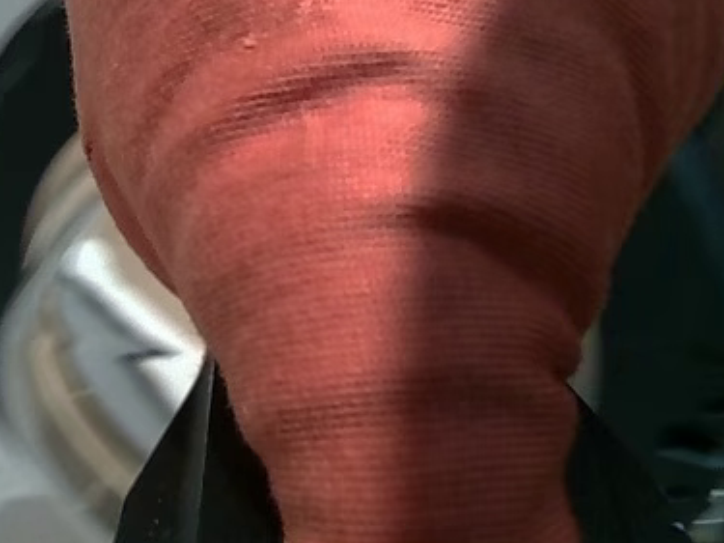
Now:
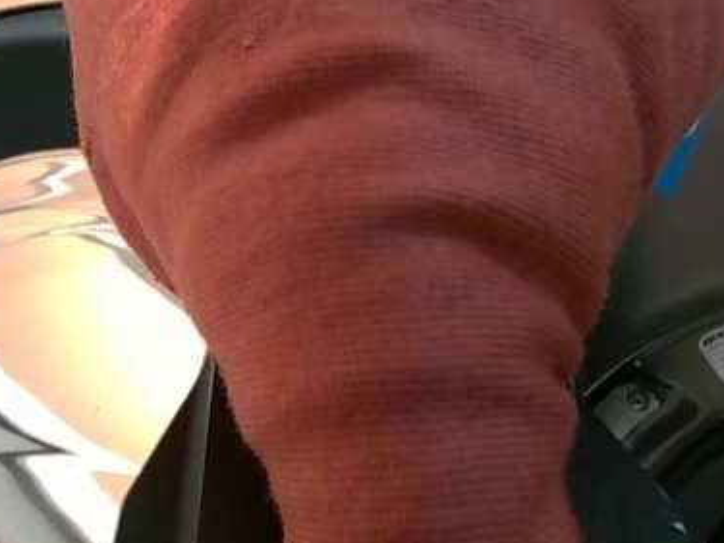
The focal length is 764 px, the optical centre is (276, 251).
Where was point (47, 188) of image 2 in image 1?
hidden
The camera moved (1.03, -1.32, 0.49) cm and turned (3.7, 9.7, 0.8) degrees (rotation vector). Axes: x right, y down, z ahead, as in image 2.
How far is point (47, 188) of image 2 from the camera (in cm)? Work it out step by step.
Match in image 1: hidden, so can't triangulate
Estimated depth ~ 30.6 cm
